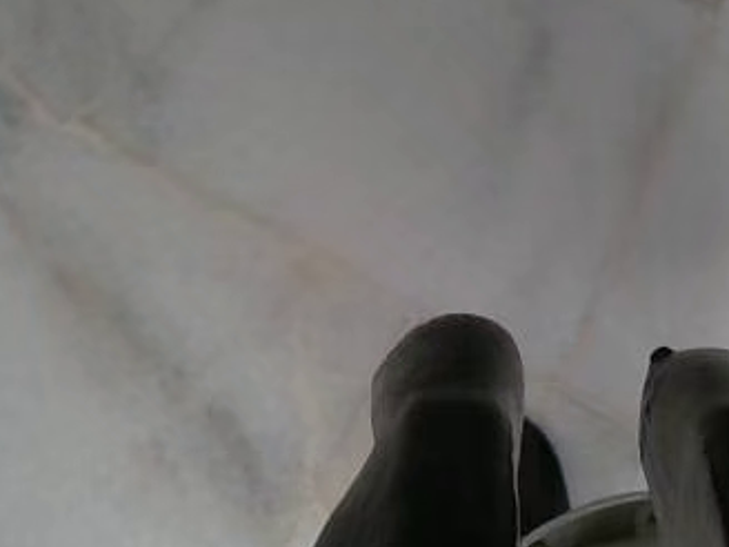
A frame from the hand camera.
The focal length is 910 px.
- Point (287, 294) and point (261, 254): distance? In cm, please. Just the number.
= 3.3
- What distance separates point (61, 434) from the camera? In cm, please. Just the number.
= 64.0
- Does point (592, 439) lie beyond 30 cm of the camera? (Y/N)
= Y
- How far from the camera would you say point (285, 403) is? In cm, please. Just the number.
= 62.5
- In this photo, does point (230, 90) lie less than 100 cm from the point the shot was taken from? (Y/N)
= Y
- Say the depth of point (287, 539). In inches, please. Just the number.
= 24.4
